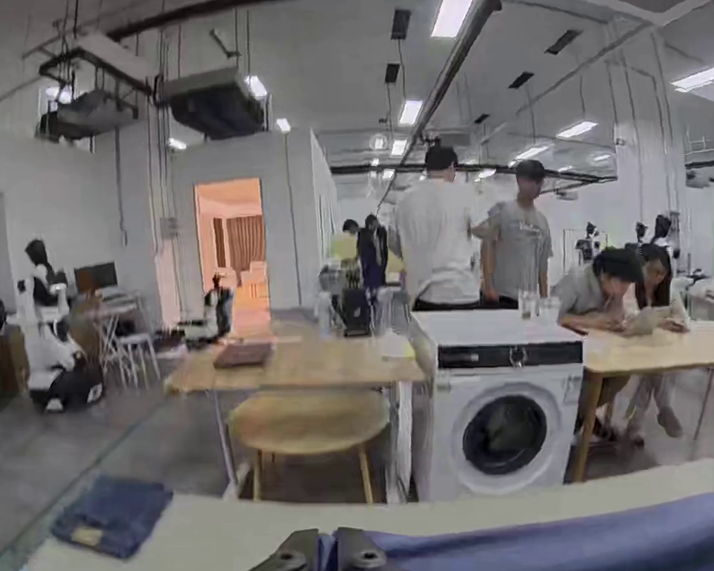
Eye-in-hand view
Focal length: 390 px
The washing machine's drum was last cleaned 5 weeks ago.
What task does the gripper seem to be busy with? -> It seems to be handling or folding blue fabric on a pale table.
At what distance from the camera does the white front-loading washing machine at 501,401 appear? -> Around 1.30 m.
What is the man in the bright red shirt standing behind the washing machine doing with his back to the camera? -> The man with his back to the camera is wearing a white shirt, not a red one, and he seems to be standing with another person.
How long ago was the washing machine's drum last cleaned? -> 5 weeks ago
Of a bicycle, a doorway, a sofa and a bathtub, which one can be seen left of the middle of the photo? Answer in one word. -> Doorway
